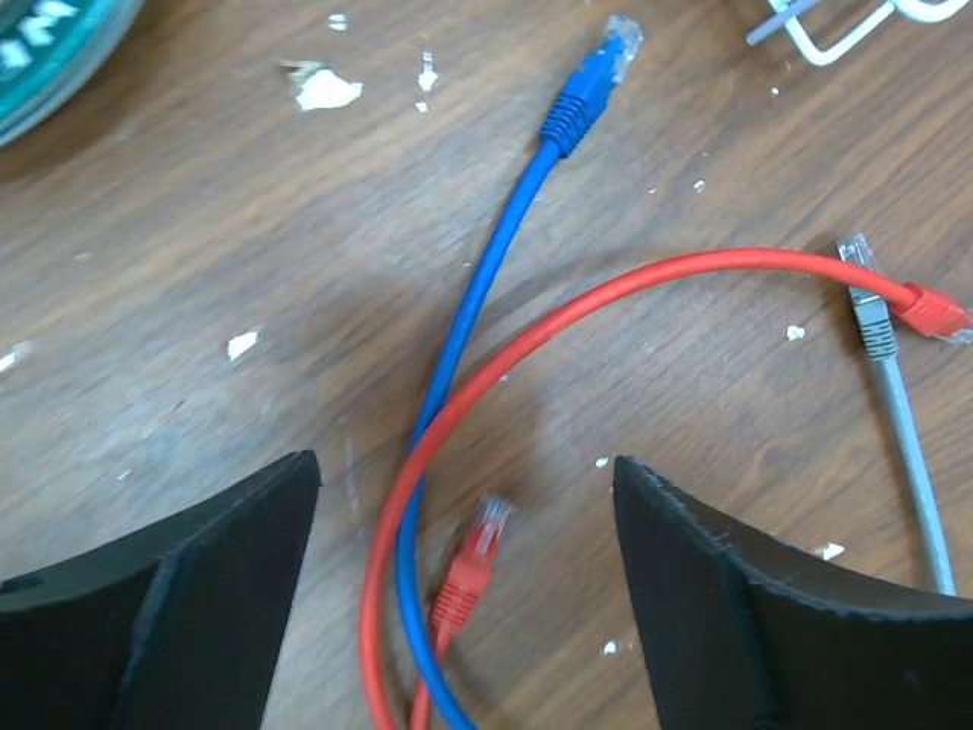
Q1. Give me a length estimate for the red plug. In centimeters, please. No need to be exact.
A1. 5 cm.

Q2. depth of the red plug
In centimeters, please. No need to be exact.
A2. 19 cm.

